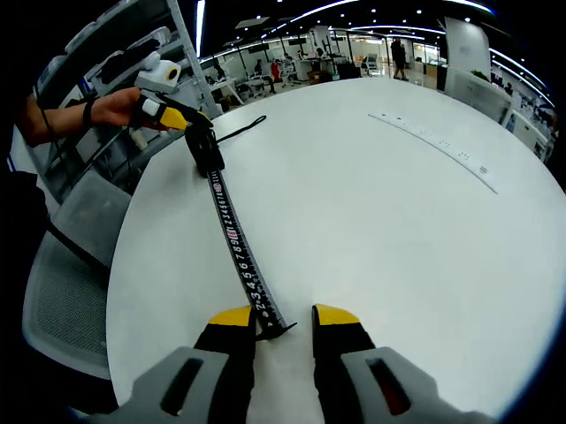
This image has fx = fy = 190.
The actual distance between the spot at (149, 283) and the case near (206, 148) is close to 21.4 centimeters.
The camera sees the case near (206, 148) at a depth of 26.1 centimeters.
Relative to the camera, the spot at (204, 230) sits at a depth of 21.1 centimeters.
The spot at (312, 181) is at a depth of 22.1 centimeters.
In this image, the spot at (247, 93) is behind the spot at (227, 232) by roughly 370.3 centimeters.
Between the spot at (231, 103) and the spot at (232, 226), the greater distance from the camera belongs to the spot at (231, 103).
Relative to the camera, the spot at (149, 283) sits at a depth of 17.6 centimeters.
